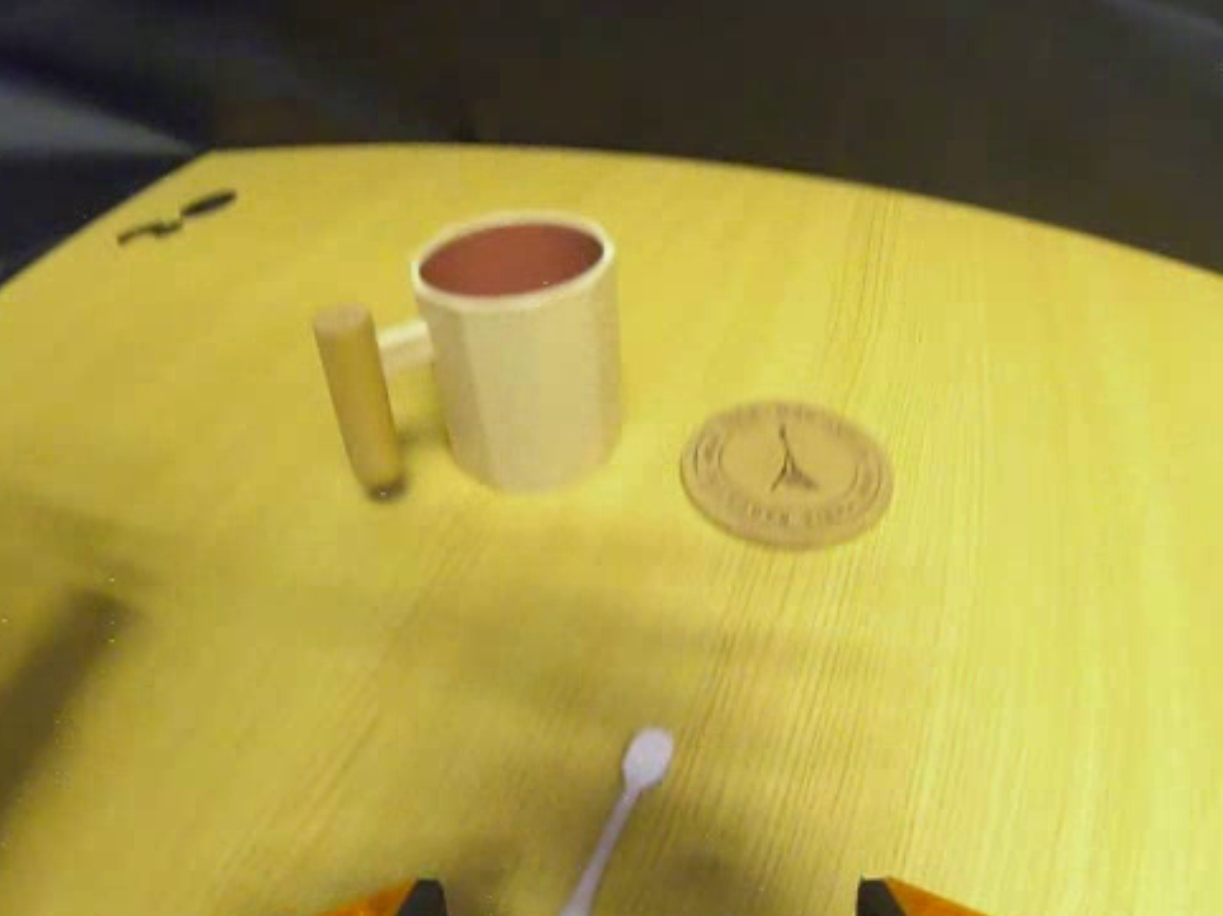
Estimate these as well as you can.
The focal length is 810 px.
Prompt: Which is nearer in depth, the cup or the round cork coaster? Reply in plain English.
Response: Of the cup and the round cork coaster, the one in front from the camera's view is the cup.

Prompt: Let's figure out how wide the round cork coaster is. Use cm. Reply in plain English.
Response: Measured across, the round cork coaster comes to 8.9 cm.

